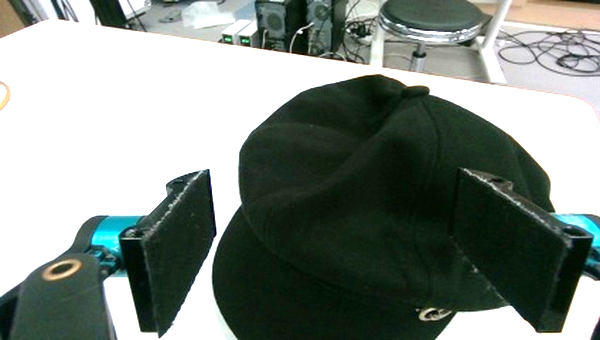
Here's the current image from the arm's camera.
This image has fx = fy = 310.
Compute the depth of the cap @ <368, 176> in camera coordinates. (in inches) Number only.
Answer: 6.5
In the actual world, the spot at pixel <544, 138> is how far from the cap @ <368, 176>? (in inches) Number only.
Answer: 11.8
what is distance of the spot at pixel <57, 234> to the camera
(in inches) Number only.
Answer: 10.2
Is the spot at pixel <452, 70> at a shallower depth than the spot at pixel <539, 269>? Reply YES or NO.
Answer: NO
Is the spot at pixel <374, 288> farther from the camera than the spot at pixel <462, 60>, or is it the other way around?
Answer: spot at pixel <462, 60>
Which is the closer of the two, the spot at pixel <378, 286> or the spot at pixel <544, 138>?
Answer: spot at pixel <378, 286>
